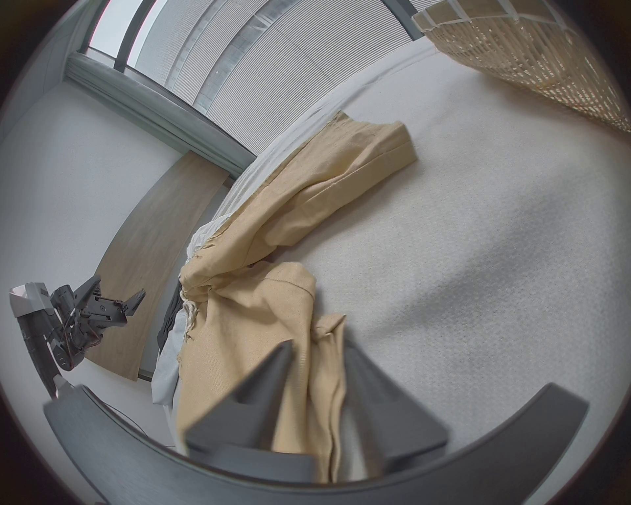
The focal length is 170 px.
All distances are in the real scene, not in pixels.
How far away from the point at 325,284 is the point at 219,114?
4.823ft

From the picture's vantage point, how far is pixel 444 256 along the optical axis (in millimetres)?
61

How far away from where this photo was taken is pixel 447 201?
6.8 centimetres

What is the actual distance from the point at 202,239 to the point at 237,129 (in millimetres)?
1019

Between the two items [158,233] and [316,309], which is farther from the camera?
[158,233]

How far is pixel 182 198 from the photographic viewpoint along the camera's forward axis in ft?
3.002

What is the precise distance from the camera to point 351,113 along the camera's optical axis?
224mm

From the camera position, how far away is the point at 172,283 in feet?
2.487

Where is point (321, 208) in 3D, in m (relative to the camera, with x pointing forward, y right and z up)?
(0.117, 0.004, 0.031)

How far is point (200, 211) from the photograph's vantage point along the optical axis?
38.83 inches

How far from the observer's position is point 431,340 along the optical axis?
52 mm

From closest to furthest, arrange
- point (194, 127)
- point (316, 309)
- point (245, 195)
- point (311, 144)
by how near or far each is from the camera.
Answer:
point (316, 309) < point (311, 144) < point (245, 195) < point (194, 127)

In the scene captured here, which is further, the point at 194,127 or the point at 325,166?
the point at 194,127

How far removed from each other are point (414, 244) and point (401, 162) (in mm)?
57

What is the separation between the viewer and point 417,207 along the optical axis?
0.080 metres

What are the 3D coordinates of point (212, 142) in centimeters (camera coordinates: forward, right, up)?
(97.8, -73.4, 79.0)

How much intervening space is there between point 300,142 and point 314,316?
0.361 m

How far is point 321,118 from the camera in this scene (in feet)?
1.054

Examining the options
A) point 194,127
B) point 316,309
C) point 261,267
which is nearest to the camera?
point 316,309

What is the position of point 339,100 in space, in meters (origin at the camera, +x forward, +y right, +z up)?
(0.328, 0.059, 0.369)

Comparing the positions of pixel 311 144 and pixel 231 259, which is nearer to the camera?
pixel 231 259

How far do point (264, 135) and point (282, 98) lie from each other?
0.976 feet

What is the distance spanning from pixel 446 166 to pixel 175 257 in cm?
113.1
